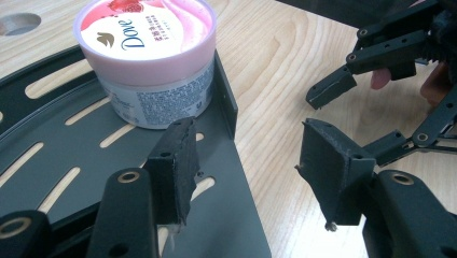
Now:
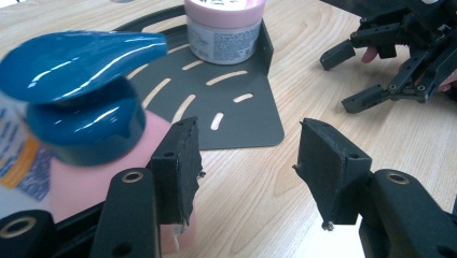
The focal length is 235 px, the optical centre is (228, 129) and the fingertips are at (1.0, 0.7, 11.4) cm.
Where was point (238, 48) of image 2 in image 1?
[183, 106]
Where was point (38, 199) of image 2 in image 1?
out of view
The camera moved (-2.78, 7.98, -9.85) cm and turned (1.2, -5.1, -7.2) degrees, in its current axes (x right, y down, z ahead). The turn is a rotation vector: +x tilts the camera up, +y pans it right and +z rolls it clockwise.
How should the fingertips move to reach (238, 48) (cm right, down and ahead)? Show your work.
In image 1: (183, 106)
Lens distortion: small
Without the rotation = (183, 106) rotated by (-1.2, 5.1, 7.2) degrees = (207, 107)
Parallax in y = 107 - 48 = 59 px
Pixels from centre = 107 - 129 = -22 px
Depth = (focal length × move down - pixels from centre × move ahead) / parallax = (235 × 7.98 - (-22) × (-9.85)) / 59 = (1875.3 - 216.7) / 59 = 1658.6 / 59 = 28.1 cm
Right of the camera = (x - centre x) × depth / focal length = (238 - 228) × 28.1 / 235 = 1.2 cm
Down from the camera = (y - centre y) × depth / focal length = (48 - 129) × 28.1 / 235 = -9.7 cm
Offset = (right, down, depth) - fingertips = (1.2, -9.7, 28.1) - (1.0, 0.7, 11.4) = (0.2, -10.4, 16.7) cm
Between the fingers? no
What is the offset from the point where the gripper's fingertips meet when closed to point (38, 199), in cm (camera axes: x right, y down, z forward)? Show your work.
In image 1: out of view, so can't triangulate
Depth by eye ≈ 10.1 cm
Right of the camera ≈ -8.3 cm
Down from the camera ≈ 3.1 cm
Offset = (right, down, depth) - fingertips = (-8.3, 3.1, 10.1) - (1.0, 0.7, 11.4) = (-9.3, 2.4, -1.3) cm
Between the fingers? no
